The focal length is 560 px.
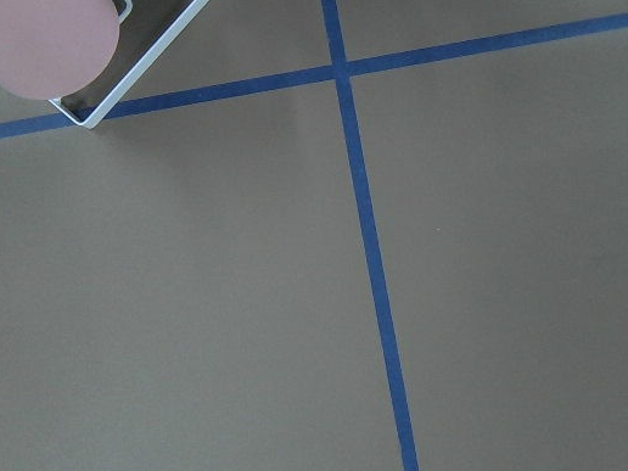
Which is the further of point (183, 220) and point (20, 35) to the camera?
point (183, 220)

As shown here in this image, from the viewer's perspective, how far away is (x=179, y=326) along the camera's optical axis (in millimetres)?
382

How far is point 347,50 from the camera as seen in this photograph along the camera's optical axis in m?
0.371

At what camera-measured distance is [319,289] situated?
37.8 cm

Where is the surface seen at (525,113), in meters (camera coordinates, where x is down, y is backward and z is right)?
(-0.081, -0.368, 0.140)

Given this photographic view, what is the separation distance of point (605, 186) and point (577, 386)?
0.134 m

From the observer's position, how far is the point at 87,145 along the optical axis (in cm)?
38.0

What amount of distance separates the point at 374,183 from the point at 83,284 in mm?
205

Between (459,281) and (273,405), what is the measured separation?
0.489ft

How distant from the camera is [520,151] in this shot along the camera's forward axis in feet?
1.210

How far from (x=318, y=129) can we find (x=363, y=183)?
0.047m

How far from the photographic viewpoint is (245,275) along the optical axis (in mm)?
379

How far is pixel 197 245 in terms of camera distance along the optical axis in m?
0.379

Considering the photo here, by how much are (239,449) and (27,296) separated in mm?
174

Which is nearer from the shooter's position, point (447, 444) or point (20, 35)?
point (20, 35)

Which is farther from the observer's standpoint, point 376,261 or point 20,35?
point 376,261

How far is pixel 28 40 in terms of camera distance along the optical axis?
0.277 meters

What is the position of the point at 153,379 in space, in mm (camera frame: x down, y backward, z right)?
(95, -384, -106)

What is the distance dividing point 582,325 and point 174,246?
27.6cm

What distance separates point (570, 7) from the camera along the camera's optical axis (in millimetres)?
364

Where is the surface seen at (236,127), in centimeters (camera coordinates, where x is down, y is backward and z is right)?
(-7.2, -37.6, -5.1)
